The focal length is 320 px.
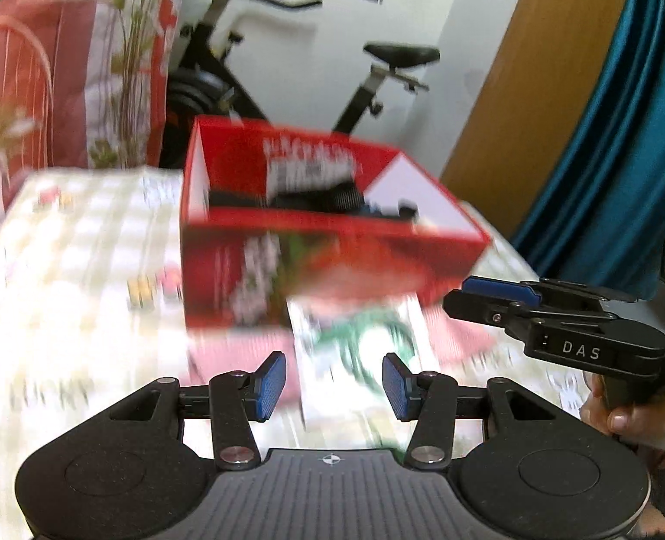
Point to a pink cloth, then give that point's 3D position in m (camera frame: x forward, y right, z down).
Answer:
(459,336), at (0.349, 0.148, 0.076)

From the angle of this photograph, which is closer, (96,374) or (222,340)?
(96,374)

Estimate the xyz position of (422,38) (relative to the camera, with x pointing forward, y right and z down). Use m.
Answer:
(1.037, 0.364, -0.949)

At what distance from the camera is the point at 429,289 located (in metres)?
0.344

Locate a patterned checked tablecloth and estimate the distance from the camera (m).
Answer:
(77, 271), 0.278 m

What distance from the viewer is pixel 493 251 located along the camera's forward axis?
592mm

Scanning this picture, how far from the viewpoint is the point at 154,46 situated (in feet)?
2.031

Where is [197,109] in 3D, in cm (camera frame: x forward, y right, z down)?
(92.8, -45.1, -54.6)

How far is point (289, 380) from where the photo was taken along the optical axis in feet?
0.821

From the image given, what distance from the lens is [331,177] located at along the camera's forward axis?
465 millimetres

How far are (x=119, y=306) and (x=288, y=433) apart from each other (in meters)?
0.204

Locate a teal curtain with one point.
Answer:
(607, 141)

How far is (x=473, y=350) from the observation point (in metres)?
0.348

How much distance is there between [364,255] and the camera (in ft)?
0.905

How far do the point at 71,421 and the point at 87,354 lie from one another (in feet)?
0.221

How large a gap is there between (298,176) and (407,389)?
392 millimetres

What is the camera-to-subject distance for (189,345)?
269 mm

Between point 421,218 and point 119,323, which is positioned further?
point 421,218

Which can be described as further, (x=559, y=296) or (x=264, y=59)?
(x=264, y=59)

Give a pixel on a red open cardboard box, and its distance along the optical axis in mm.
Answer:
(329, 258), 266 mm

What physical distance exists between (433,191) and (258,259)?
26.8 cm
